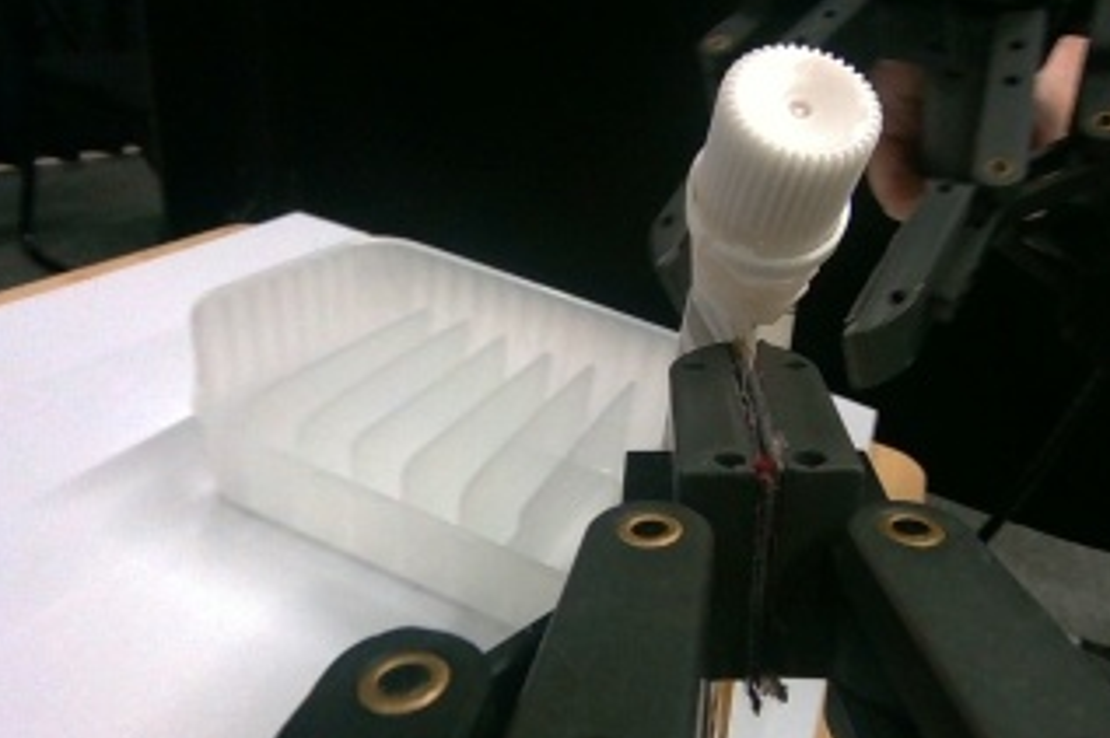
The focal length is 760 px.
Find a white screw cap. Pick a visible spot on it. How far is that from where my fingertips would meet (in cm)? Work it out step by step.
Where the fingertips would meet: at (730, 435), depth ≈ 11.4 cm
White screw cap: at (796, 138), depth ≈ 7.7 cm
Ahead = object depth − fingertip depth = 7.7 − 11.4 = -3.7 cm
Right of the fingertips ≈ 0.4 cm
Down from the fingertips ≈ -3.3 cm
Distance = √(ahead² + right² + down²) = √((-3.7)² + 0.4² + (-3.3)²) = 5.0 cm
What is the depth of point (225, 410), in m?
0.322
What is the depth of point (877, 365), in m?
0.156
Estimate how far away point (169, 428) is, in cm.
37.9
